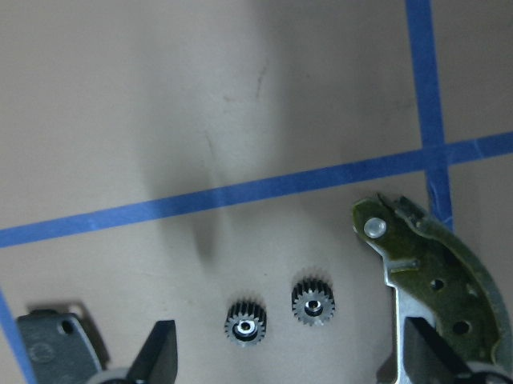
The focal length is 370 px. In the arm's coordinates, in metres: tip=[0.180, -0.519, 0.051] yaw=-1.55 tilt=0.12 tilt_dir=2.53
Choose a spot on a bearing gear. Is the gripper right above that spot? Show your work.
Bearing gear: at (313, 295)
Where the gripper would land: (287, 289)
Offset right in the image ≈ 0.012 m
Offset up in the image ≈ 0.000 m
Image right, in the arm's axes = (cos(yaw), sin(yaw)) = (cos(-1.55), sin(-1.55)) = (0.021, -1.000)
Image up, in the arm's axes = (-sin(yaw), cos(yaw)) = (1.000, 0.021)
Move = offset right · image right + offset up · image up = 0.012 · (0.021, -1.000) + 0.000 · (1.000, 0.021) = (0.000, -0.012) m
New position = tip + move = (0.180, -0.519) + (0.000, -0.012) = (0.180, -0.531) m
Length of the move = √(0.000² + (-0.012)²) = 0.012 m
Lined up (within 0.02 m)? 0.012 < 0.02, so yes
